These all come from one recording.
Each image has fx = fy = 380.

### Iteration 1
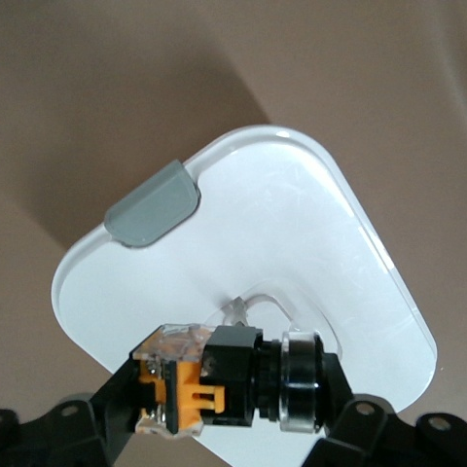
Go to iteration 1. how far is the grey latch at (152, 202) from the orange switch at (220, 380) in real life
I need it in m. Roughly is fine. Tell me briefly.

Roughly 0.15 m.


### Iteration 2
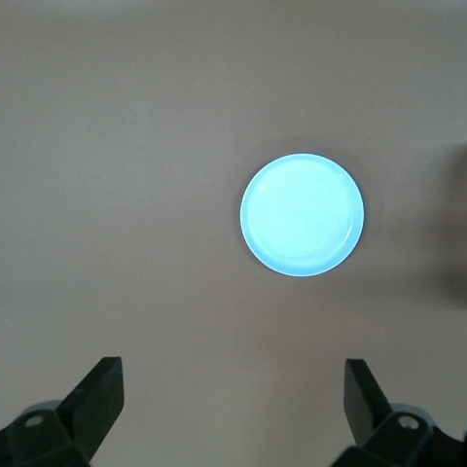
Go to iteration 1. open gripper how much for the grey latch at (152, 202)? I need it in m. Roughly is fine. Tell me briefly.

I'd estimate 0.04 m.

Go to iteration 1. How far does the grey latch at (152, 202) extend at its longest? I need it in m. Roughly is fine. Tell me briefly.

About 0.07 m, I think.

